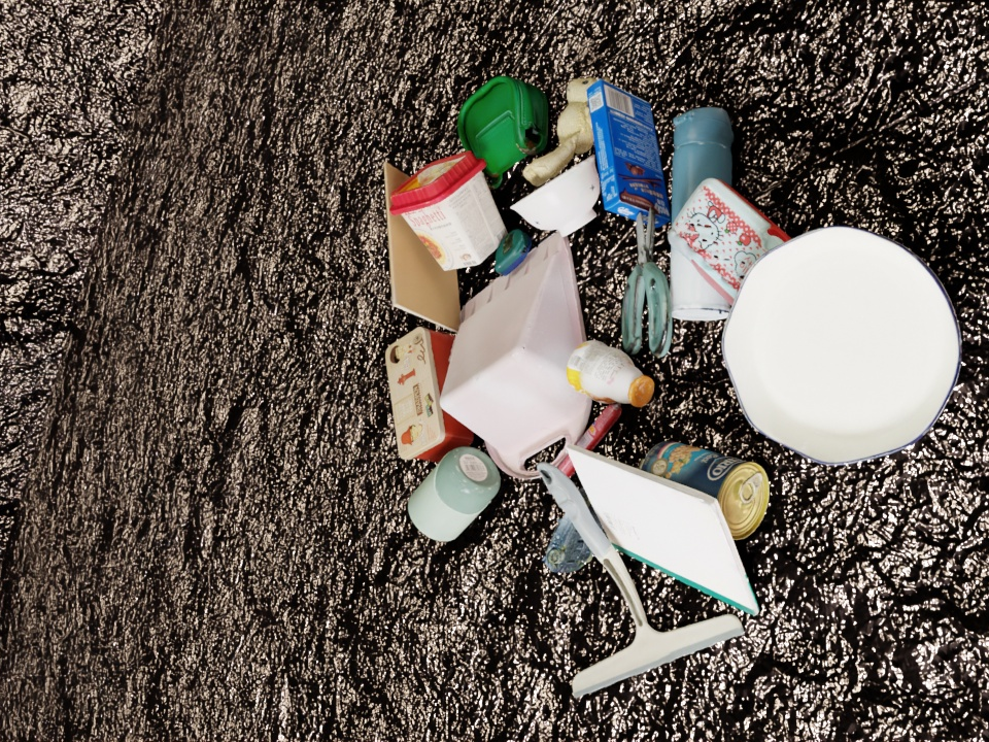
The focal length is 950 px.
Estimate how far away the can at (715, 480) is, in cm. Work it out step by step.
Edges: (658, 443), (762, 520)
Physical span ≈ 12.7 cm
Span in the image = √((762 - 658)² + (520 - 443)²) = 129 px
Depth = focal length · physical span / span in the image = 950 · 12.7 / 129 = 93.5 cm
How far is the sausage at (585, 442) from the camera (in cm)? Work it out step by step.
Edges: (616, 404), (561, 471)
Physical span ≈ 10.2 cm
Span in the image = √((616 - 561)² + (471 - 404)²) = 87 px
Depth = focal length · physical span / span in the image = 950 · 10.2 / 87 = 111.4 cm
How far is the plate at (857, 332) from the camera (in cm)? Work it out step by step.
Edges: (722, 345), (961, 345)
Physical span ≈ 20.9 cm
Span in the image = 961 - 722 = 239 px
Depth = focal length · physical span / span in the image = 950 · 20.9 / 239 = 83.1 cm
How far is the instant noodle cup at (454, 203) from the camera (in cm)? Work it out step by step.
Edges: (419, 170), (494, 251)
Physical span ≈ 14.6 cm
Span in the image = √((494 - 419)² + (251 - 170)²) = 110 px
Depth = focal length · physical span / span in the image = 950 · 14.6 / 110 = 126.1 cm
